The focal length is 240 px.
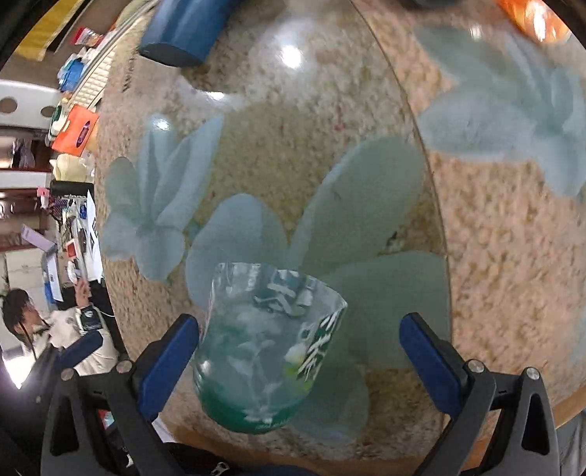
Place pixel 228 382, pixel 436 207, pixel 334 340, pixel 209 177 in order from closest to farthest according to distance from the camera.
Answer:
pixel 228 382 < pixel 436 207 < pixel 334 340 < pixel 209 177

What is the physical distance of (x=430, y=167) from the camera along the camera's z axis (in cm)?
10.7

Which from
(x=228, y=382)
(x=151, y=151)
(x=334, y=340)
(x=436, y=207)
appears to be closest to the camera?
(x=228, y=382)

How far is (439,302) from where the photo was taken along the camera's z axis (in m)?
0.110

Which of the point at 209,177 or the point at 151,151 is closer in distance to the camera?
the point at 209,177

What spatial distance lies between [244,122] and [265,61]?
5.0 cm

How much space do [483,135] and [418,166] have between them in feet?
0.159

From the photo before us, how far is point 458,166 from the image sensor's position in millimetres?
102

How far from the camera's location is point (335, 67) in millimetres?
119

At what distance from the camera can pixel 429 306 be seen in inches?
4.41

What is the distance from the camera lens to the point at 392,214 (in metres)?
0.117

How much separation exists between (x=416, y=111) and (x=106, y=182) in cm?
29.3

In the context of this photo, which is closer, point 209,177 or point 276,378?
point 276,378

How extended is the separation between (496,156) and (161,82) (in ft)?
0.896

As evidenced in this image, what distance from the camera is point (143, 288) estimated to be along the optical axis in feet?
0.613

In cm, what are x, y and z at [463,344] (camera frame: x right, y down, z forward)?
(10.1, 6.2, 10.4)

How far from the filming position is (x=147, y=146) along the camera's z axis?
0.574 ft

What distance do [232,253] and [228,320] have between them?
62 mm

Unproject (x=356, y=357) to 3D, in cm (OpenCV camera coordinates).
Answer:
(3.8, 7.1, 12.7)

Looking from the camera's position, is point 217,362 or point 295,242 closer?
point 217,362

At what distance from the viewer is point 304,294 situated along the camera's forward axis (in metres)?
0.095

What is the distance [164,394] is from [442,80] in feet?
0.682

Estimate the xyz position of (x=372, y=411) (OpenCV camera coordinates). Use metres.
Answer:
(0.053, 0.117, 0.125)
